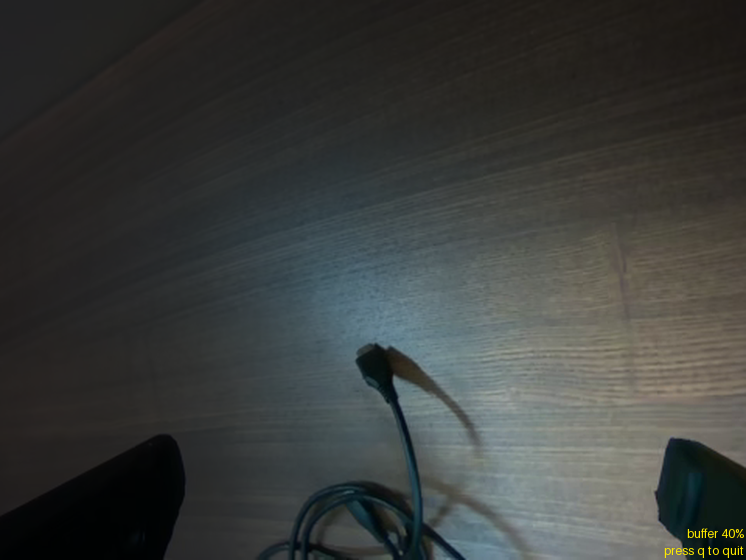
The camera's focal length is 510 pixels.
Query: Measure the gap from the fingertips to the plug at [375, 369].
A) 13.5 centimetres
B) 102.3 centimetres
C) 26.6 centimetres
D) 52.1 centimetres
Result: C
